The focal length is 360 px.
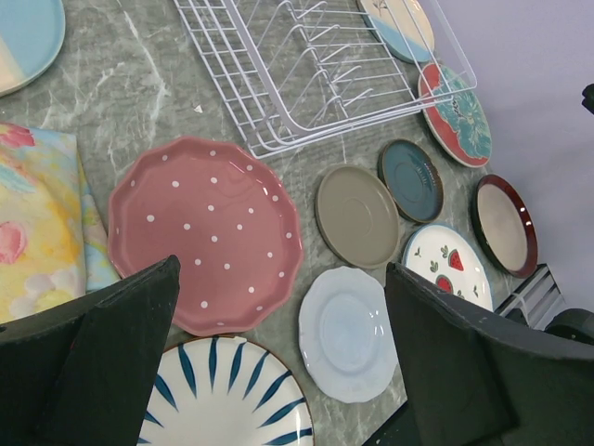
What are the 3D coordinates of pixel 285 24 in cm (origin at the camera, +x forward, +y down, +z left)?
(52.7, -29.3, 1.5)

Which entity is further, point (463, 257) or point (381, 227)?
point (463, 257)

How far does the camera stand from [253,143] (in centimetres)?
43.4

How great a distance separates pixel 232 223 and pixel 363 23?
0.48m

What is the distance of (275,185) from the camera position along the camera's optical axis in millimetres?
408

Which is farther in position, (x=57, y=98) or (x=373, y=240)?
(x=373, y=240)

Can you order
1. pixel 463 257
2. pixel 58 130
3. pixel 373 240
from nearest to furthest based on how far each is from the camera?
pixel 58 130, pixel 373 240, pixel 463 257

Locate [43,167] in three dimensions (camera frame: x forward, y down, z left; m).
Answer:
(0.261, -0.042, 0.183)

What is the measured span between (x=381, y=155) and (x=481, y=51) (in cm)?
40.8

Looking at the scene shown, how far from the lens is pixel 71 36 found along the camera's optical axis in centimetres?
34.9

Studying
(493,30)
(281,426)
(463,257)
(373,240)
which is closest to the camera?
(281,426)

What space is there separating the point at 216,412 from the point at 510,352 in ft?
1.02

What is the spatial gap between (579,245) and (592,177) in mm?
138

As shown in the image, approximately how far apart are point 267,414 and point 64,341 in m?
0.31

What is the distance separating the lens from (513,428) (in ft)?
0.21

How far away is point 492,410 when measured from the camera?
6.8 centimetres

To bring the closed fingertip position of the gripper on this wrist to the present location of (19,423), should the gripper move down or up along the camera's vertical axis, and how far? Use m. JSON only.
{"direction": "down", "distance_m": 0.019}

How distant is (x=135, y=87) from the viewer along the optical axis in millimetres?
370

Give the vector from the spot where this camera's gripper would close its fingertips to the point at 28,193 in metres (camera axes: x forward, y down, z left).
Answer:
(0.094, -0.039, 0.175)

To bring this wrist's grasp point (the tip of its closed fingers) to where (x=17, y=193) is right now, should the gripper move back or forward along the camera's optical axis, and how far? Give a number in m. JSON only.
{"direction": "forward", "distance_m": 0.090}

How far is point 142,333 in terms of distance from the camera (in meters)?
0.11

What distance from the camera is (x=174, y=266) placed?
14.6cm

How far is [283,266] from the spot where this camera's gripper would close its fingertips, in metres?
0.24

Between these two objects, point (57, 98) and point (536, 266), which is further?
point (536, 266)

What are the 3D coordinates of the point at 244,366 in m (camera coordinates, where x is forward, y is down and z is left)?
(0.341, 0.133, 0.048)

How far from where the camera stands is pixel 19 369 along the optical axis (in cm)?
6.4

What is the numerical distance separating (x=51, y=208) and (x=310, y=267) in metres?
0.27
